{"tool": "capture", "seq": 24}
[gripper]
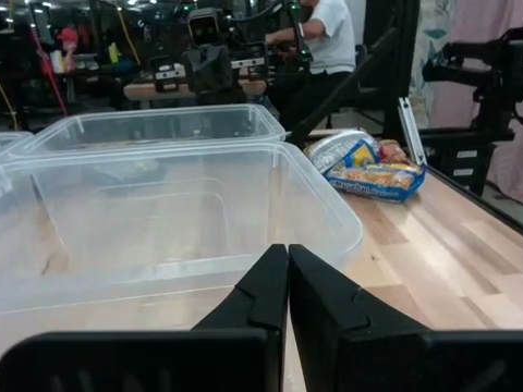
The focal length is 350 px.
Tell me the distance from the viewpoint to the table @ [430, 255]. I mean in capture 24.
44.8 centimetres
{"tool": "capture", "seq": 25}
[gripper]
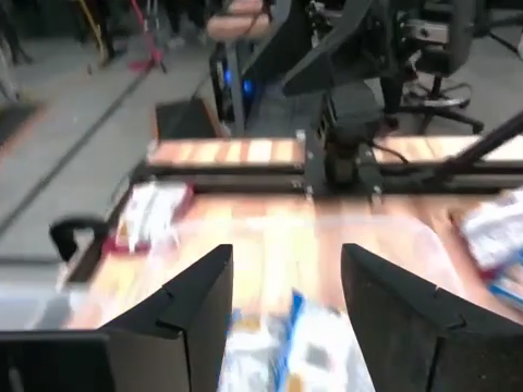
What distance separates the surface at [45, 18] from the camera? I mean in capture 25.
415.4 centimetres
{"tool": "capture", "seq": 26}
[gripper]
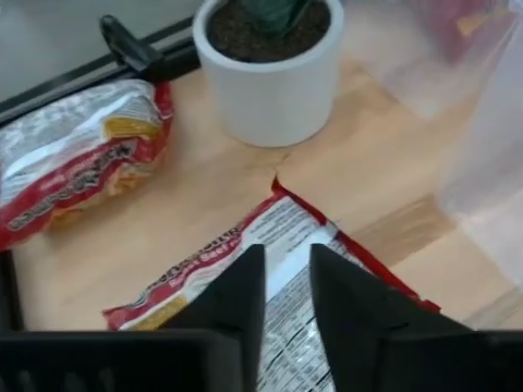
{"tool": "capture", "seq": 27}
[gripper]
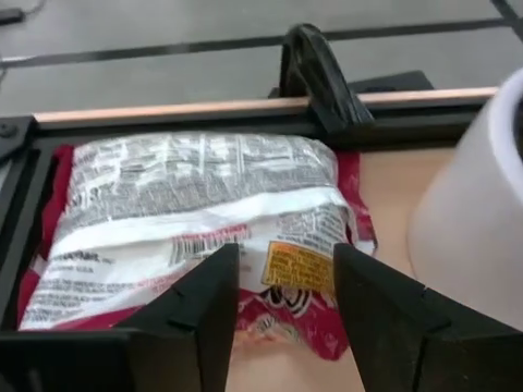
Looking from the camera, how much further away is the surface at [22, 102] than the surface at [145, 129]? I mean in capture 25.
61.9 centimetres
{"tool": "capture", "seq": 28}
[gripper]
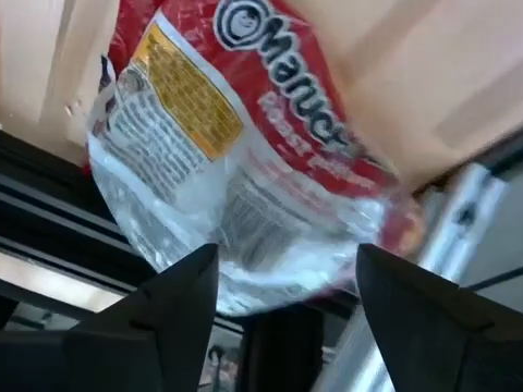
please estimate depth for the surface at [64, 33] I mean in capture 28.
14.3 centimetres
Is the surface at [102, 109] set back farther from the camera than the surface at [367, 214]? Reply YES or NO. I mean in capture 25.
YES
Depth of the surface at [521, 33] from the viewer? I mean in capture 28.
13.7 centimetres
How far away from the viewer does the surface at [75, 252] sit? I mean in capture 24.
34.2 centimetres
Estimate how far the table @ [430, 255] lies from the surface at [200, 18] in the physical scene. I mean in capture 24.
47.1 centimetres
